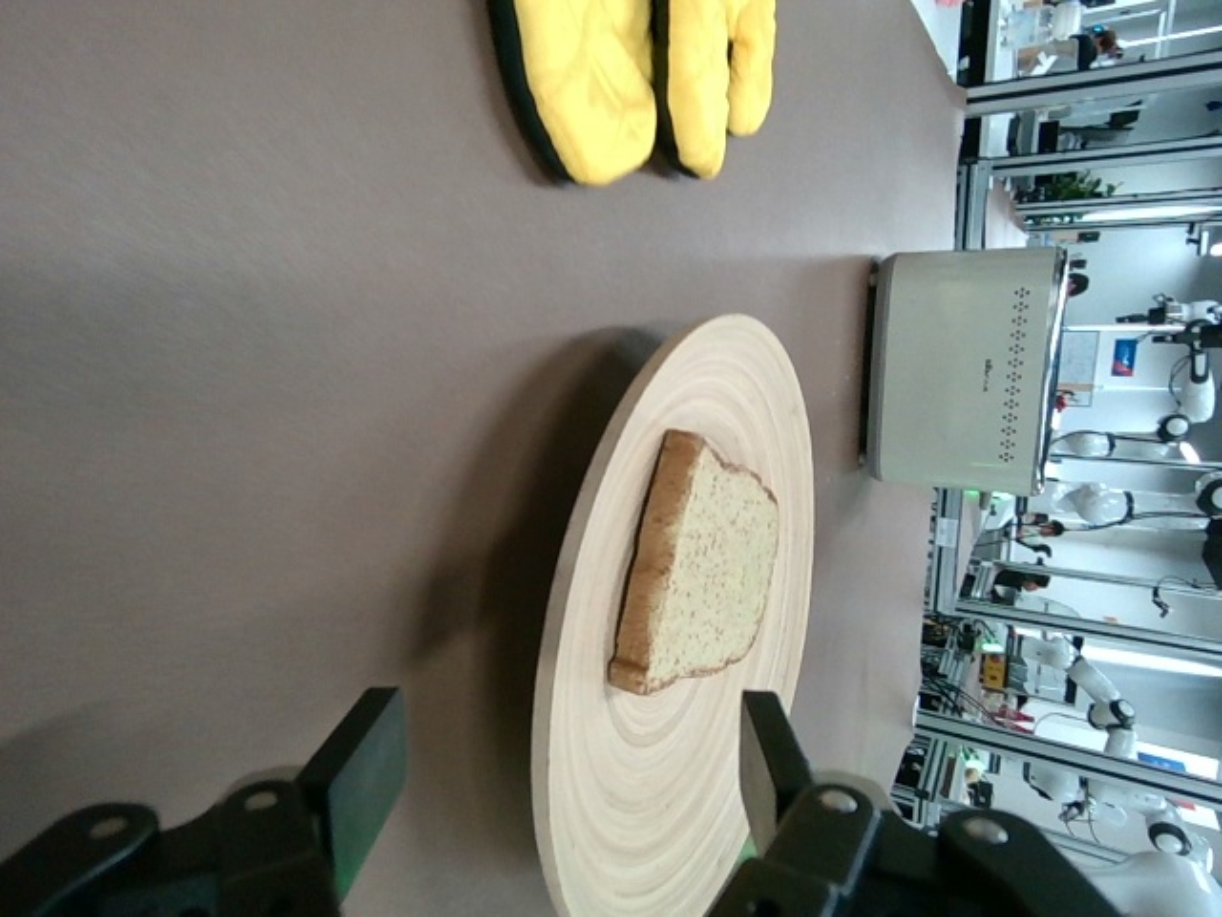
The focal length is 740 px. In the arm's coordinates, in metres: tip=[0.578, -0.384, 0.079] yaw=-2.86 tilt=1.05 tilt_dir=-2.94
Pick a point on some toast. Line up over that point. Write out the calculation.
Toast: at (701, 566)
Where the gripper would land: (312, 668)
Offset right in the image: about 0.188 m
Offset up in the image: about -0.017 m, after correcting for the viewing angle (in raw pixels, the point is above the landing spot)
Image right, in the arm's axes = (cos(yaw), sin(yaw)) = (cos(-2.86), sin(-2.86)) = (-0.961, -0.278)
Image up, in the arm's axes = (-sin(yaw), cos(yaw)) = (0.278, -0.961)
Move = offset right * image right + offset up * image up = 0.188 * (-0.961, -0.278) + (-0.017) * (0.278, -0.961) = (-0.185, -0.036) m
New position = tip + move = (0.578, -0.384) + (-0.185, -0.036) = (0.393, -0.420) m
Distance to move = sqrt((-0.185)^2 + (-0.036)^2) = 0.188 m
Lined up before the move (within 0.02 m)? 0.188 >= 0.02, so no
